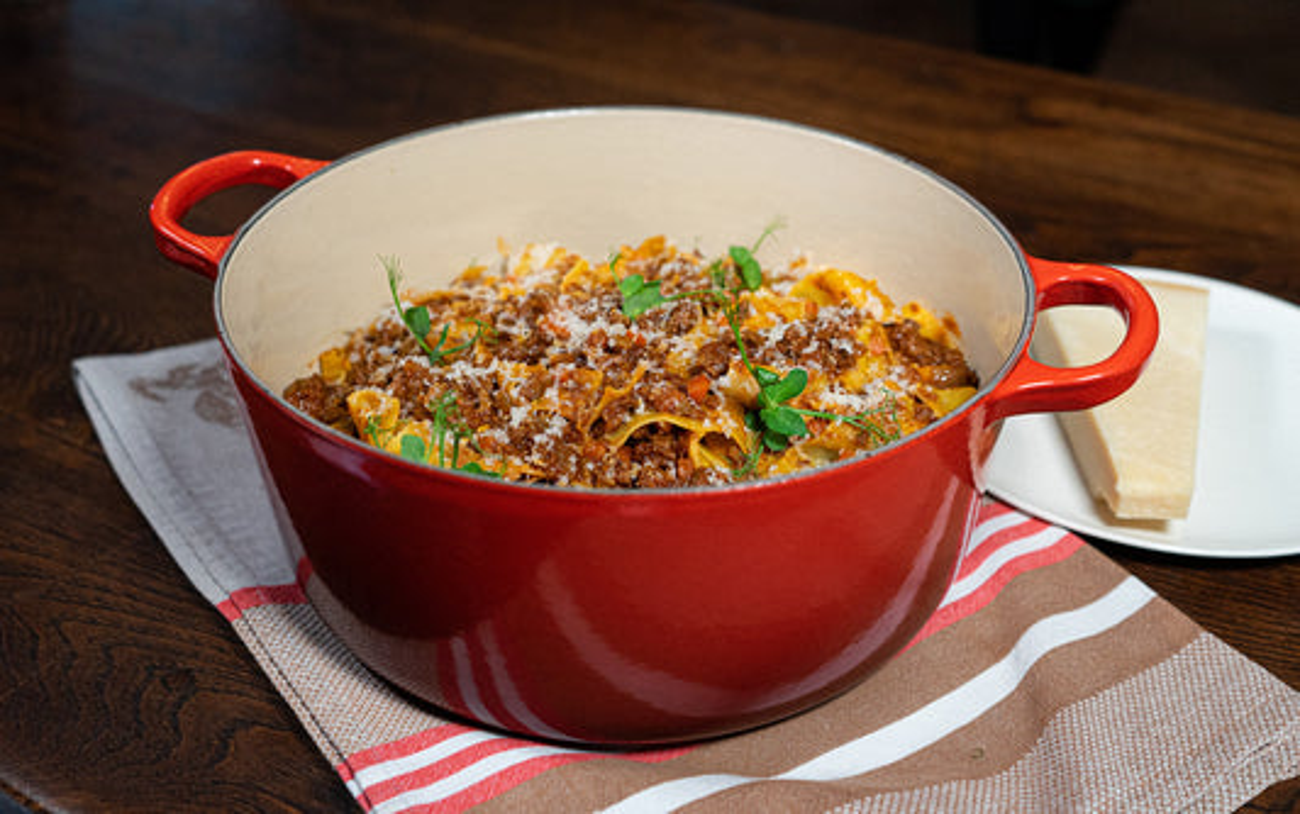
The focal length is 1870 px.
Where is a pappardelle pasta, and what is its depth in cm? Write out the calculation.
Location: (637, 366)
Edge pixels: (286, 391), (969, 366)
Span in pixels = √((969 − 286)² + (391 − 366)²) = 683 px
Physical span ≈ 24.3 cm
Distance from the camera = focal length × physical span / span in pixels = 1870 × 24.3 / 683 = 66.5 cm
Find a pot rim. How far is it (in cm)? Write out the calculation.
Location: (630, 493)
Edge pixels: (220, 310), (1032, 303)
Span in pixels = √((1032 − 220)² + (310 − 303)²) = 812 px
Physical span ≈ 23.8 cm
Distance from the camera = focal length × physical span / span in pixels = 1870 × 23.8 / 812 = 54.8 cm
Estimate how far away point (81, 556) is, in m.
0.677
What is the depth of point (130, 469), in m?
0.718
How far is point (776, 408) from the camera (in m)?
0.615
